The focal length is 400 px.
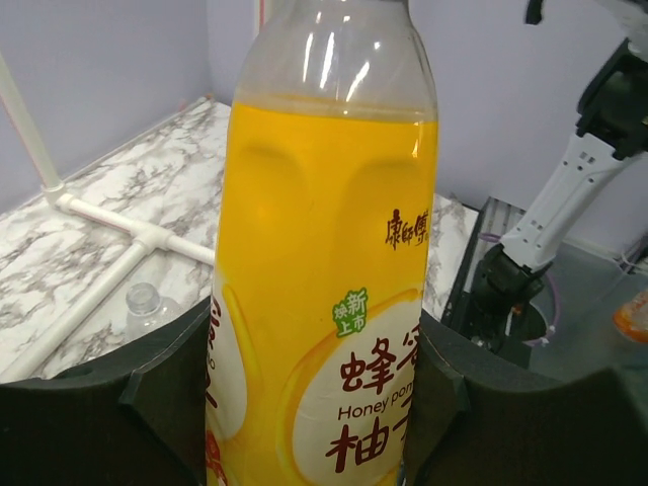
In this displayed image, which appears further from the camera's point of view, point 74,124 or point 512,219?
point 512,219

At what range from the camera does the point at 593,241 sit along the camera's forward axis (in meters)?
0.831

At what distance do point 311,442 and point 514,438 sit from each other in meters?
0.048

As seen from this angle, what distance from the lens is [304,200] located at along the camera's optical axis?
0.078 meters

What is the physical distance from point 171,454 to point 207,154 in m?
0.827

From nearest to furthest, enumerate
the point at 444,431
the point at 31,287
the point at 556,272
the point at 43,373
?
the point at 444,431 < the point at 43,373 < the point at 31,287 < the point at 556,272

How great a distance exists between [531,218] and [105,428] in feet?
1.846

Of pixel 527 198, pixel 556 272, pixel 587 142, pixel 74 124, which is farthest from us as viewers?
pixel 527 198

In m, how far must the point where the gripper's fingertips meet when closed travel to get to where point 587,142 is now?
0.433

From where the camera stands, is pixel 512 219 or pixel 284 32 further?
pixel 512 219

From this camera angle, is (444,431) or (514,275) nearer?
(444,431)

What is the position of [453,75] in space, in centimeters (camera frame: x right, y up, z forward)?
(24.3, 33.3, 76.1)

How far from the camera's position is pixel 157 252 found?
650 mm

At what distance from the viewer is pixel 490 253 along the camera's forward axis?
60.2 centimetres

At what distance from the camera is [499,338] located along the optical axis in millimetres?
640

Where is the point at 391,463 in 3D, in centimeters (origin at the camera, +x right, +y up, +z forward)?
(1.6, -5.5, 10.1)

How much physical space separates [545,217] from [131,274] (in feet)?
1.973

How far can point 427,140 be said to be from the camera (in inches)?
3.30

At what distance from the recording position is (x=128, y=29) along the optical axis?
2.403 ft

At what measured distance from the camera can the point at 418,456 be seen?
9.9cm

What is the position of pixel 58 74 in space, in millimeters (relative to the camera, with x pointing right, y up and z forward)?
(-443, 286, 646)

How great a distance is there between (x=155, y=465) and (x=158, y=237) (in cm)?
60.4

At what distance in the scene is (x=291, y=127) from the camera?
7.6 cm

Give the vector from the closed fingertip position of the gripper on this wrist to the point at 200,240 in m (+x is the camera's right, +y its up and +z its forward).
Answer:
(-0.211, 0.032, 0.534)

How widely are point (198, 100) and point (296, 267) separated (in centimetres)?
103.1

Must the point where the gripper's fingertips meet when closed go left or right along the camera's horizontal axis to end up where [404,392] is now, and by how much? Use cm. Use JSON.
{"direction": "right", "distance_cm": 2.5}

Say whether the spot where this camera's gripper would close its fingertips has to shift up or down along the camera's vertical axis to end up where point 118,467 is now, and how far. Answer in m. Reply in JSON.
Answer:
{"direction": "down", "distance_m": 0.020}
